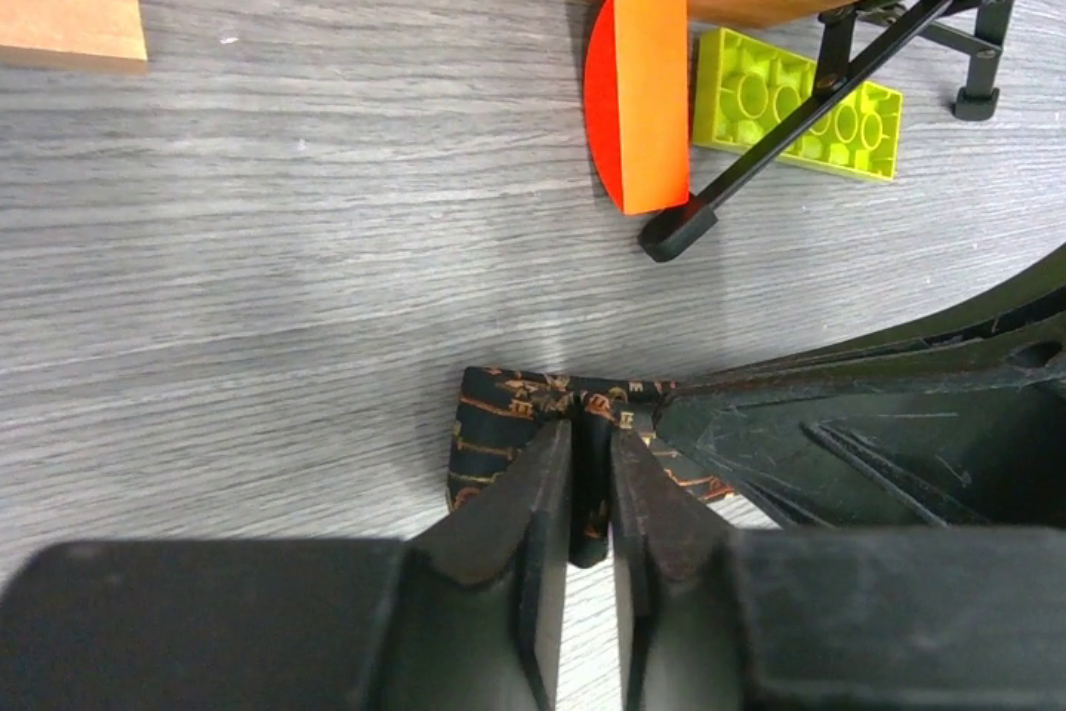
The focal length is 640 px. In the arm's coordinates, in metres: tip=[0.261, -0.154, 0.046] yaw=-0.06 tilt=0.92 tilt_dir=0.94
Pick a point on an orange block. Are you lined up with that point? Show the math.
Orange block: at (638, 40)
Where the gripper would land if lowered vertically: (514, 409)
Gap right in the image ≈ 0.024 m
Gap up in the image ≈ 0.096 m
Image right, in the arm's axes = (cos(yaw), sin(yaw)) = (cos(-0.06), sin(-0.06)) = (0.998, -0.060)
Image up, in the arm's axes = (-sin(yaw), cos(yaw)) = (0.060, 0.998)
Move = gap right × image right + gap up × image up = 0.024 × (0.998, -0.060) + 0.096 × (0.060, 0.998) = (0.030, 0.094) m
Goal = tip + move = (0.261, -0.154) + (0.030, 0.094) = (0.291, -0.060) m
Distance to move = √(0.030² + 0.094²) = 0.099 m
Lined up (within 0.02 m)? 0.099 ≥ 0.02, so no
